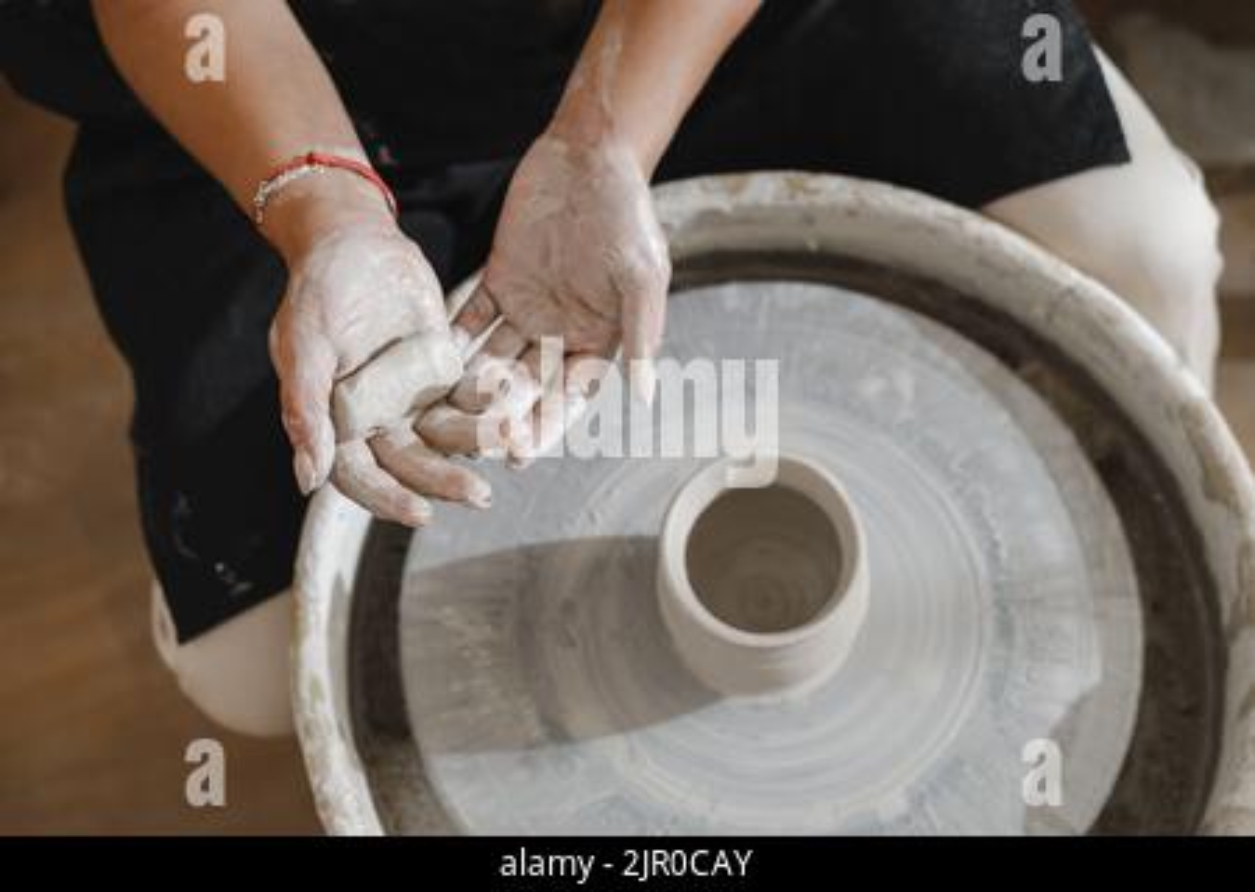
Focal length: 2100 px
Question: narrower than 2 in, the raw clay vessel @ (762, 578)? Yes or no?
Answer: no

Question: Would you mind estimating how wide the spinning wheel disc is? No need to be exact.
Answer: 13 in

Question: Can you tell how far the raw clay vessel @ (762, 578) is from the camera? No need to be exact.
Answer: 37 in

